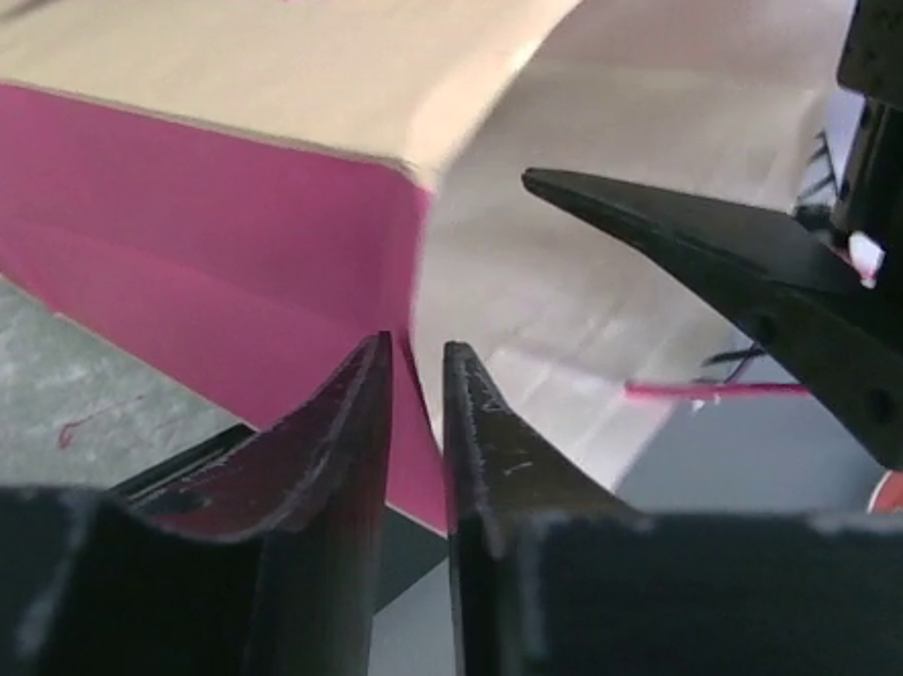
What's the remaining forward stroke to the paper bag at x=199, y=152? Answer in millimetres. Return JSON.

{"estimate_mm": 28}

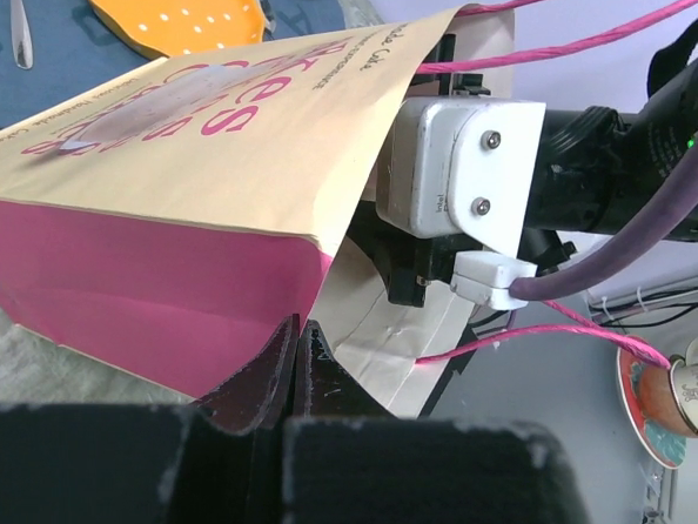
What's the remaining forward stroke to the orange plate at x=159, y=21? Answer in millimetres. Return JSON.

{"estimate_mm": 398}

